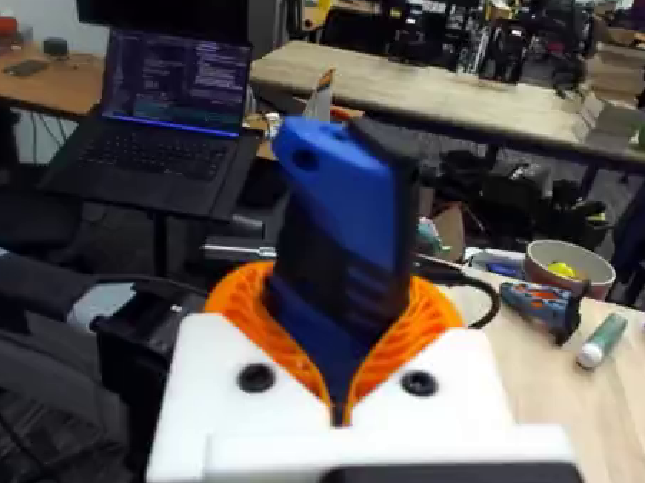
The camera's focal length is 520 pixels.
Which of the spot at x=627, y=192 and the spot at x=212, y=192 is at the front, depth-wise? the spot at x=212, y=192
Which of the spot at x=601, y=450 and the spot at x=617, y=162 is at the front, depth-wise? the spot at x=601, y=450
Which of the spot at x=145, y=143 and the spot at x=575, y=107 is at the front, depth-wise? the spot at x=145, y=143
